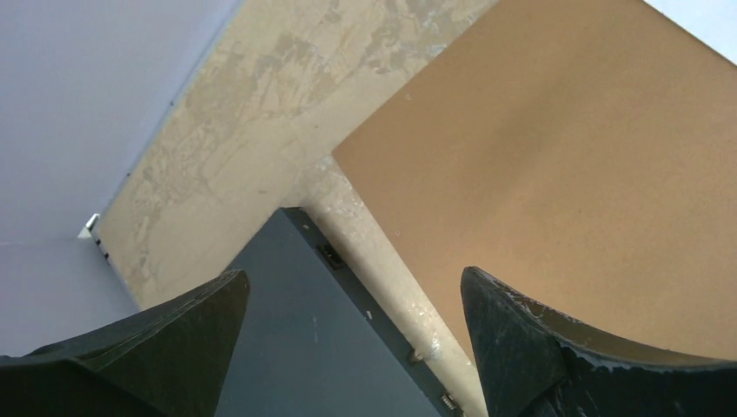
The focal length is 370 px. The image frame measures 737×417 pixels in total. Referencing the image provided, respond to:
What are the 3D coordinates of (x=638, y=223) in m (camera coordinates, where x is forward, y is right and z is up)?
(0.299, 0.213, -0.009)

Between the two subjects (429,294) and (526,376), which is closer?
(526,376)

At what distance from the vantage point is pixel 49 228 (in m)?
0.567

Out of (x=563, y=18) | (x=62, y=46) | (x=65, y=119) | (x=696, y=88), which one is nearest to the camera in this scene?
(x=696, y=88)

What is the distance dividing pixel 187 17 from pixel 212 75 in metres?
0.071

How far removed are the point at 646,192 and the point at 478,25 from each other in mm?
205

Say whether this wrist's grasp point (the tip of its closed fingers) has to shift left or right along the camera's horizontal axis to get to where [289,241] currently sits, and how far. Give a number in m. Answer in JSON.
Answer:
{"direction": "left", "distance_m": 0.079}

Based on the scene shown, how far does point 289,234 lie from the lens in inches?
15.06

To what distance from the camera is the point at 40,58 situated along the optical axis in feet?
1.287

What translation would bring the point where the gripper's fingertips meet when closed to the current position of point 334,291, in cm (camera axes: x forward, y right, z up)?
(21.6, -3.1, -5.2)

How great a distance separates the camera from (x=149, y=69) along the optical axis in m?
0.478

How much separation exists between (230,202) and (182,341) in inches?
15.82

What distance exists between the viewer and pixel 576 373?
66 millimetres

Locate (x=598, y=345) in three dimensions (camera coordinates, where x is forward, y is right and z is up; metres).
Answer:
(0.072, 0.043, -0.026)

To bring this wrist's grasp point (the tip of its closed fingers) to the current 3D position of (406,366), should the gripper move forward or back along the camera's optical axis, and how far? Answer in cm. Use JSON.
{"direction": "forward", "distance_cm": 19.5}

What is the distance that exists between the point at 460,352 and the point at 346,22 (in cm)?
36.1

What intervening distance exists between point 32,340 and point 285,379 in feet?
1.159

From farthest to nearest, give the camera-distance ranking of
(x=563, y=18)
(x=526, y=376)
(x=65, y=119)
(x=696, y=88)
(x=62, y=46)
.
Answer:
1. (x=65, y=119)
2. (x=62, y=46)
3. (x=563, y=18)
4. (x=696, y=88)
5. (x=526, y=376)

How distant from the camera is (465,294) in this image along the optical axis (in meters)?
0.141

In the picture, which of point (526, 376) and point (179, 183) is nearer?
point (526, 376)

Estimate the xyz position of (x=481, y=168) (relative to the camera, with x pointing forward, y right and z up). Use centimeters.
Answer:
(34.6, 10.0, 4.0)

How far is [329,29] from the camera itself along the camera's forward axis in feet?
1.342

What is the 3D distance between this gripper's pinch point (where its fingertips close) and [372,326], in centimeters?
22.0

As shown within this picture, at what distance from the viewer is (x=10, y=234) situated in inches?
20.85

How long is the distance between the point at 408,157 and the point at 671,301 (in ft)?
0.822

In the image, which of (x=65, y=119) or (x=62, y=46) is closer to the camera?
(x=62, y=46)

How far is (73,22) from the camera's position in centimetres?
38.7
